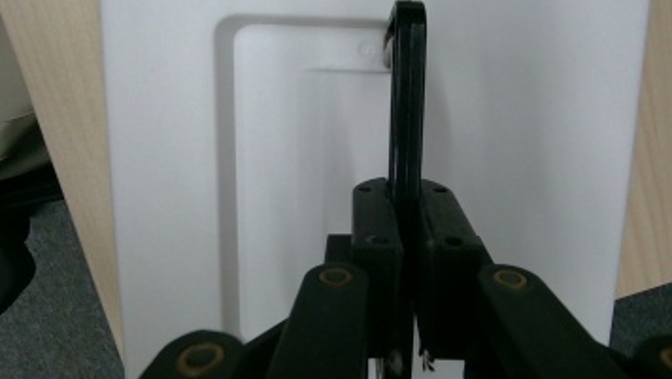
From the viewpoint of this photo, the thin black handle near (406,97) is 8.0 centimeters away.
The lid near (525,97) appears at a camera distance of 11.8 centimeters.
In camera coordinates, the spot at pixel (89,164) has a depth of 23.9 centimeters.
In terms of distance to the camera, between the spot at pixel (610,38) and the spot at pixel (14,247) the larger belongs to the spot at pixel (14,247).
